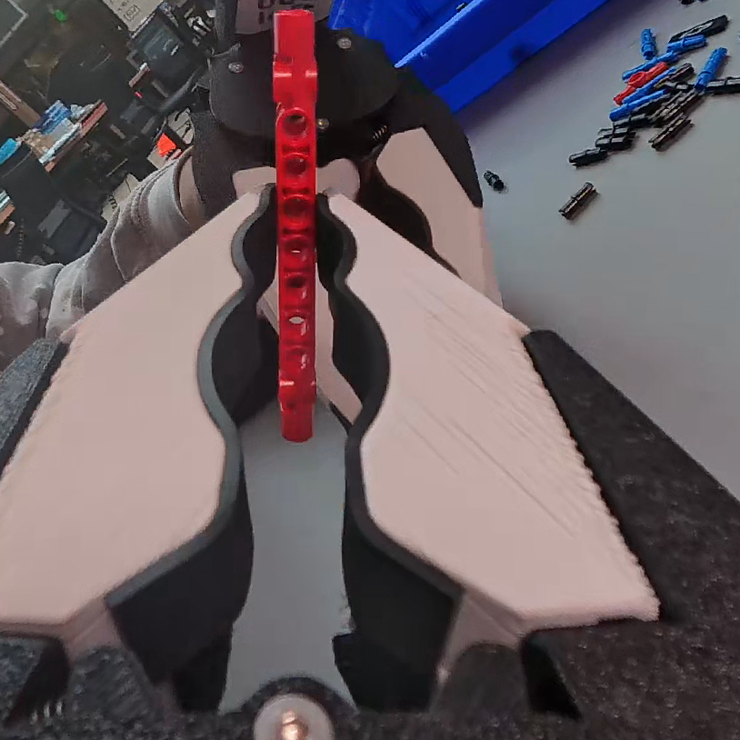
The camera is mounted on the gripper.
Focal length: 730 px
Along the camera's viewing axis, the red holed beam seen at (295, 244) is 0.14 m out.
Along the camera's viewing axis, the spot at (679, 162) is 0.27 m out.
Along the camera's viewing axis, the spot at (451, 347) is 0.10 m out.
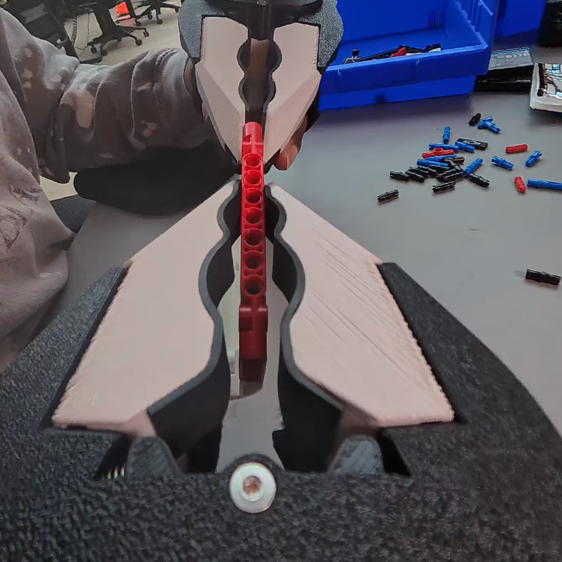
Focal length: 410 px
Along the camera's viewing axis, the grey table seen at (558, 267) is 0.24 m out.
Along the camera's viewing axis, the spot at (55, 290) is 0.29 m out.
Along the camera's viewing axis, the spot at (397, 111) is 0.41 m out.
